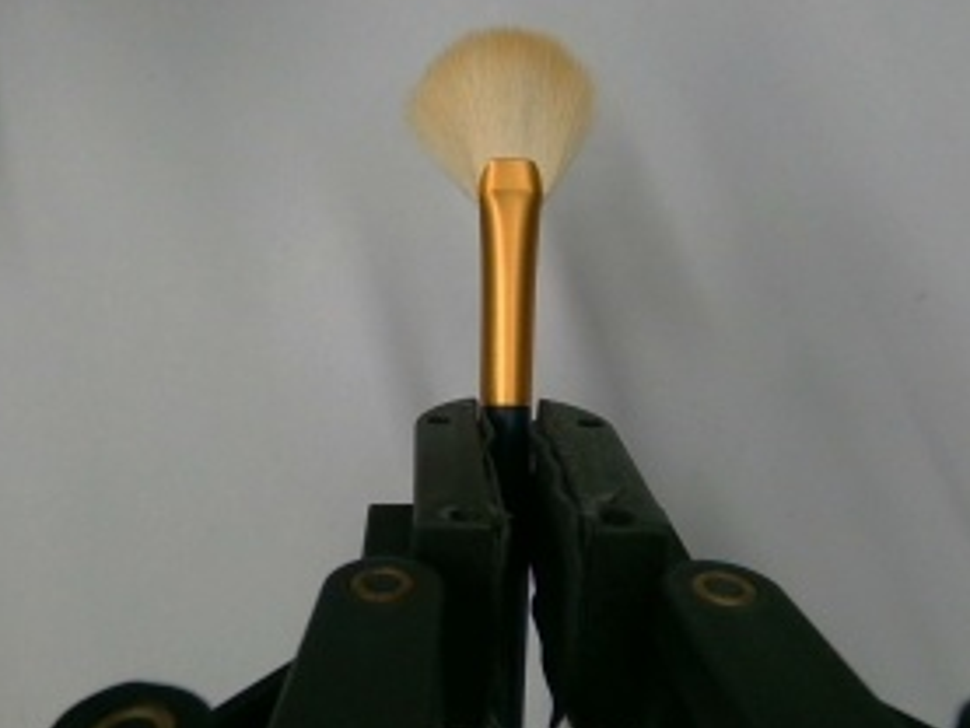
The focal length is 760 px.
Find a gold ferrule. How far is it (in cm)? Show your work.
Pixel: (509, 190)
Opposite edges: (511, 159), (511, 404)
Apparent span = 404 - 159 = 245 px
Actual span ≈ 2.8 cm
Distance = focal length × actual span / apparent span = 760 × 2.8 / 245 = 8.7 cm
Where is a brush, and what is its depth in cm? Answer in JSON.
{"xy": [506, 96], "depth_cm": 8.9}
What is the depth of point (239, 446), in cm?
15.2
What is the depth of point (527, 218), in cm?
8.8
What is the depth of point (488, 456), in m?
0.08
